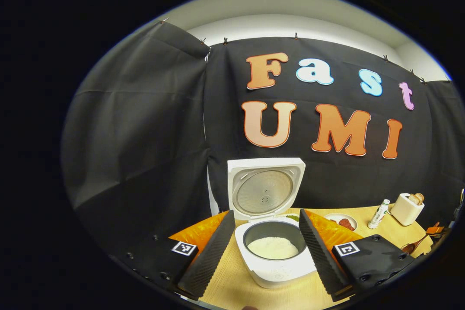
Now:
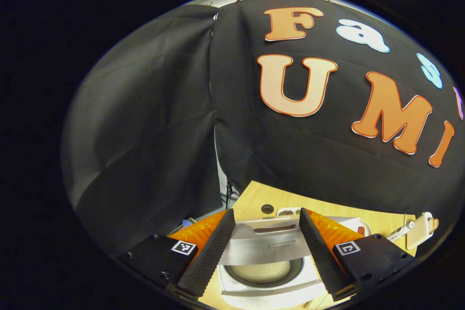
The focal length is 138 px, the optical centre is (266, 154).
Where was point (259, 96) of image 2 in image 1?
[243, 135]
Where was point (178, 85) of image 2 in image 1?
[184, 124]
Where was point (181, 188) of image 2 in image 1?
[182, 213]
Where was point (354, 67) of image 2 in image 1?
[307, 103]
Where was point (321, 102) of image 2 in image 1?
[288, 134]
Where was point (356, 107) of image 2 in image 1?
[312, 132]
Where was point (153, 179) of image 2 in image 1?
[161, 201]
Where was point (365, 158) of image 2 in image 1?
[326, 167]
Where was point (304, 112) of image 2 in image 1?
[277, 143]
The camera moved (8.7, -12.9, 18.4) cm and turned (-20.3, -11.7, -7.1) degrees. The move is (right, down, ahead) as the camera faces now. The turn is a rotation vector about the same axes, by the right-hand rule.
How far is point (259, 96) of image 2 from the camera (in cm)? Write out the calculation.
Match in image 1: (243, 135)
Lens distortion: too large to triangulate
Depth by eye ≈ 51.4 cm
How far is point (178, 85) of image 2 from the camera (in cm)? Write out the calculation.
Match in image 1: (184, 124)
Lens distortion: too large to triangulate
Depth by eye ≈ 42.0 cm
